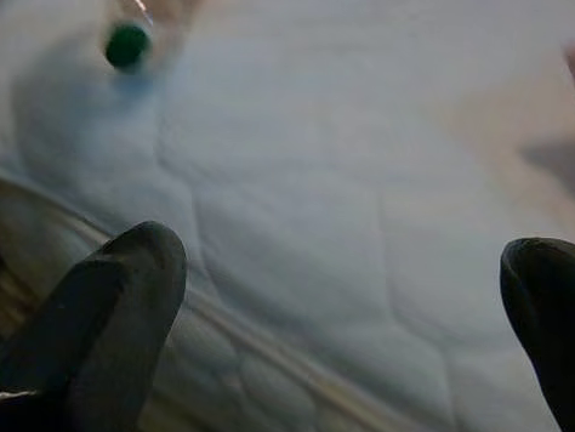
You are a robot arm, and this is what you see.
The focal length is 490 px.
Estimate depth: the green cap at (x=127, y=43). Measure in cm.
Depth: 36.8 cm.
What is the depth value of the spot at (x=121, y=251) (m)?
It's about 0.084 m away.
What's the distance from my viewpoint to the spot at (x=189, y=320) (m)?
I'd estimate 0.387 m.
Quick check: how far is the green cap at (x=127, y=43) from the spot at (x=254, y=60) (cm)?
They're about 9.7 cm apart.
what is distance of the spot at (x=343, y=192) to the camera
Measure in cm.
32.5 cm.
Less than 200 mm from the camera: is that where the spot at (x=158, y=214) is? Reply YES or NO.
NO.
